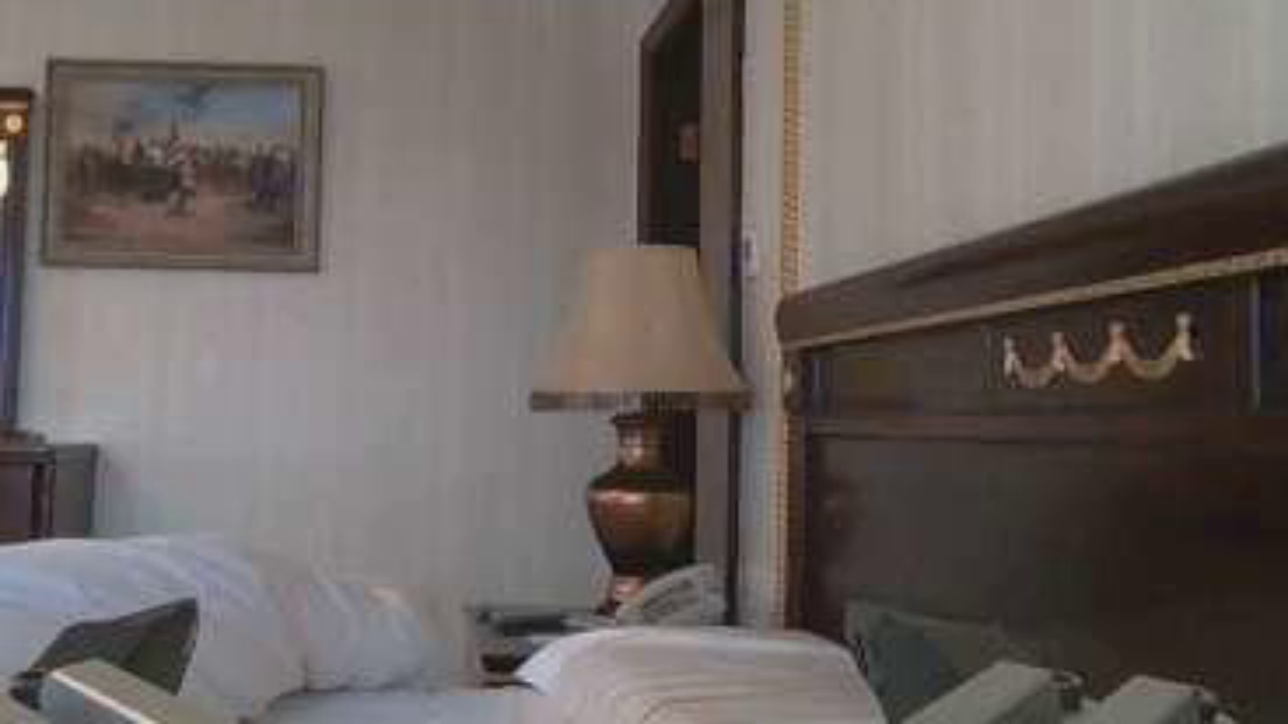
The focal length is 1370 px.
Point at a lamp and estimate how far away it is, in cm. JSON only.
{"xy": [635, 348], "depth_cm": 245.7}
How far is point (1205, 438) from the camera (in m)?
1.051
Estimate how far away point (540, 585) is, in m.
3.708
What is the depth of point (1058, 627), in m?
1.274
